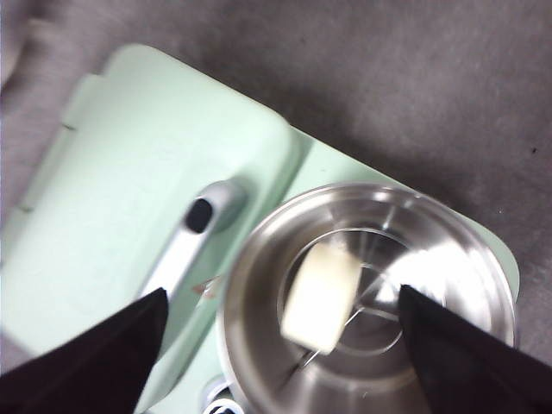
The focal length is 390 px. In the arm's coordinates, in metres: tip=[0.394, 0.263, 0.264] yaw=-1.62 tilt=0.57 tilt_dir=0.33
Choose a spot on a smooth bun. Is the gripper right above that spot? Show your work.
Smooth bun: pixel (320, 297)
Where the gripper would land: (322, 284)
Error right in the image ≈ -0.002 m
Error up in the image ≈ -0.006 m
Image right, in the arm's axes = (cos(yaw), sin(yaw)) = (cos(-1.62), sin(-1.62)) = (-0.049, -0.999)
Image up, in the arm's axes = (-sin(yaw), cos(yaw)) = (0.999, -0.049)
Move = error right * image right + error up * image up = -0.002 * (-0.049, -0.999) + (-0.006) * (0.999, -0.049) = (-0.006, 0.002) m
Target = tip + move = (0.394, 0.263) + (-0.006, 0.002) = (0.388, 0.265) m
Distance to move = sqrt((-0.006)^2 + 0.002^2) = 0.006 m
Lined up (within 0.02 m)? 0.006 < 0.02, so yes
